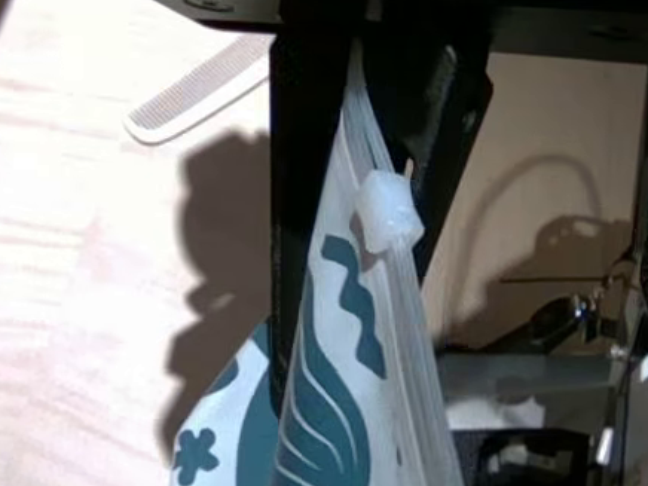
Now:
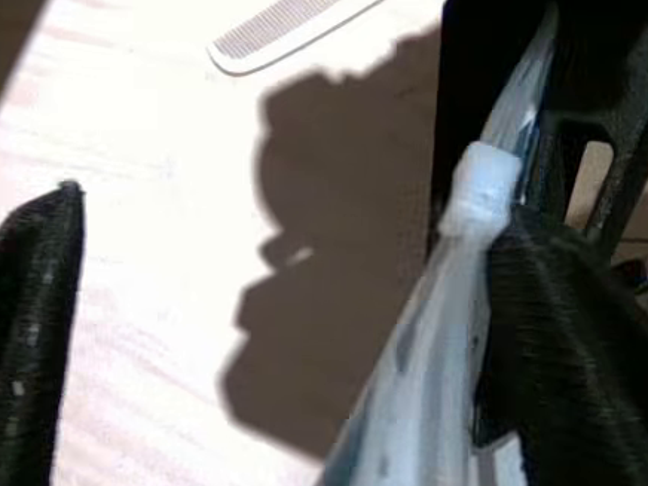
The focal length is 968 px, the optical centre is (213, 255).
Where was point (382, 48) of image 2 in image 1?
hidden
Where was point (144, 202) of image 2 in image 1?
[71, 269]
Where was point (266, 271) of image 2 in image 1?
[193, 318]
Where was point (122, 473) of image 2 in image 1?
out of view
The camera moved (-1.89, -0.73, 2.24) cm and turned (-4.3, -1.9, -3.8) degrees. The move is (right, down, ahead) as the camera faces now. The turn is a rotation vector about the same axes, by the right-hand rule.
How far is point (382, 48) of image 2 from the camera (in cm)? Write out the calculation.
Match in image 1: hidden, so can't triangulate
Depth by eye: about 43.0 cm
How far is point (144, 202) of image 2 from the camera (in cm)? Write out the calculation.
Match in image 1: (71, 269)
Lens distortion: small
Corrected for the turn = (71, 269) rotated by (4.3, 1.9, 3.8) degrees = (105, 188)
Parallax in x = 105 - 144 = -39 px
Pixels from centre = 105 - 213 = -108 px
Depth = (focal length * move right - pixels from centre * move ahead) / parallax = (968 * (-1.89) - (-108) * 2.24) / (-39) = (-1829.52 - (-241.92)) / (-39) = -1587.6 / (-39) = 40.7 cm
